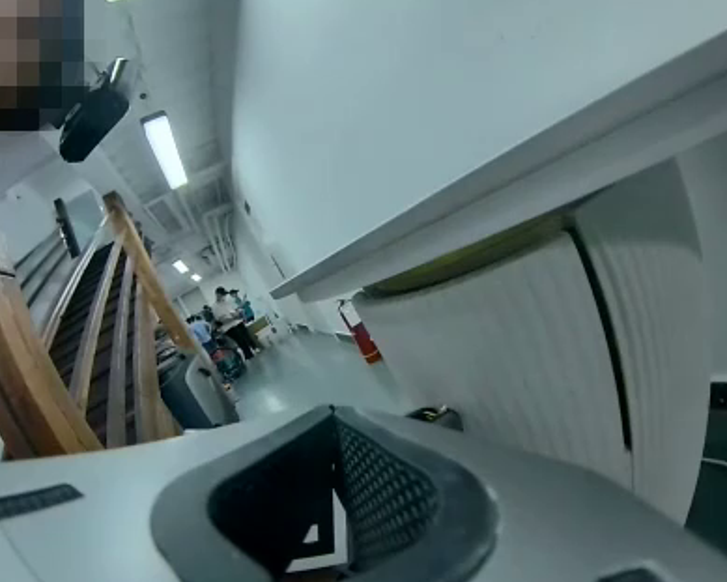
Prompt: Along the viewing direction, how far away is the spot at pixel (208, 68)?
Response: 1745 mm.

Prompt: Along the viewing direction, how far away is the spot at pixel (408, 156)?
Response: 885 mm.

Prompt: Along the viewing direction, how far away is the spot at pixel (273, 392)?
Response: 2512 mm.

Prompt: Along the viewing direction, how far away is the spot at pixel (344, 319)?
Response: 1920 mm.

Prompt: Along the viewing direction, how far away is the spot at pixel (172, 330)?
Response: 2307 mm.

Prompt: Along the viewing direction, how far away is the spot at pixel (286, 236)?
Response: 2607 mm.

